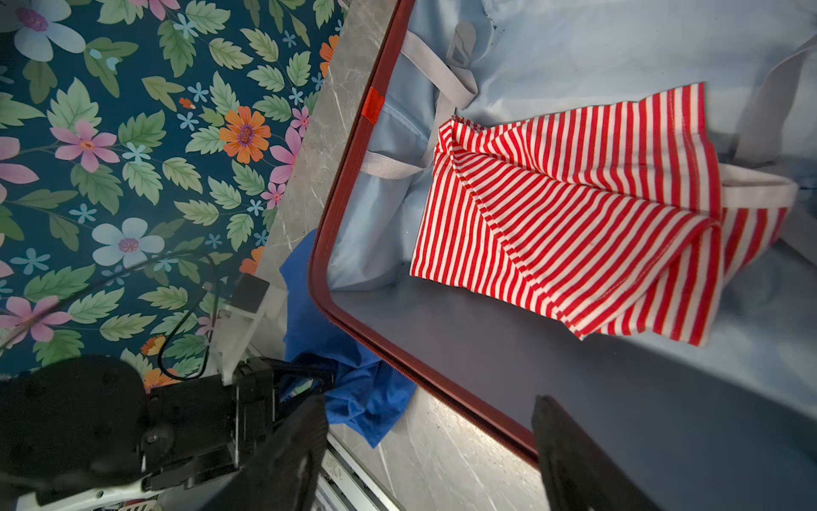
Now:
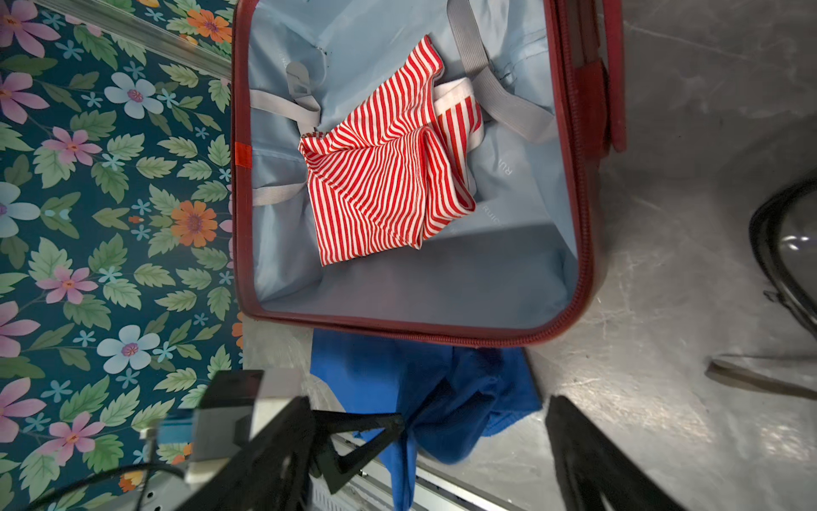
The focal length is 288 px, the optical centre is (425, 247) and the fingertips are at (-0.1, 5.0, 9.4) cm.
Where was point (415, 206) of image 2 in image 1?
[606, 292]
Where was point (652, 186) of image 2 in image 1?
out of view
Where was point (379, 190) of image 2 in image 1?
[542, 237]
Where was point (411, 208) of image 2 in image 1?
[596, 290]
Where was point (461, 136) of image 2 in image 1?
[748, 252]
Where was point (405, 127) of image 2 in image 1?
[630, 185]
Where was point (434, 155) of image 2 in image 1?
[695, 258]
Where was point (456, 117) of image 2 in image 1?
[753, 225]
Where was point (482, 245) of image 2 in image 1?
[668, 375]
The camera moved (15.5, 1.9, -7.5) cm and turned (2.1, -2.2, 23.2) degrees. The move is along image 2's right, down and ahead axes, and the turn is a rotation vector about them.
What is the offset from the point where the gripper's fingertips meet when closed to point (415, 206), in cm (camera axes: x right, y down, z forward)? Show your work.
Same point in image 1: (606, 292)
Lens distortion: small
Without the rotation = (606, 292) rotated by (-2.1, 2.2, -23.2) degrees = (627, 224)
Parallax in x = 627 − 415 = 212 px
Pixels from centre = 627 − 425 = 202 px
Depth = (focal length × move right − pixels from centre × move ahead) / parallax = (288 × 15.5 − 202 × (-7.5)) / 212 = (4464 − (-1515)) / 212 = 5979 / 212 = 28.2 cm
Right of the camera ≈ -1.0 cm
Down from the camera ≈ -3.7 cm
From the fingertips = (right, down, depth) − fingertips = (-1.0, -3.7, 28.2) − (-0.1, 5.0, 9.4) = (-0.9, -8.7, 18.8) cm
Between the fingers? no
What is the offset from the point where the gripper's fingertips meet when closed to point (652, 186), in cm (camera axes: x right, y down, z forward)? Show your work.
Same point in image 1: out of view, so can't triangulate
Estimated depth ≈ 20.9 cm
Right of the camera ≈ 16.5 cm
Down from the camera ≈ -4.1 cm
From the fingertips = (right, down, depth) − fingertips = (16.5, -4.1, 20.9) − (-0.1, 5.0, 9.4) = (16.6, -9.1, 11.5) cm
Between the fingers? no
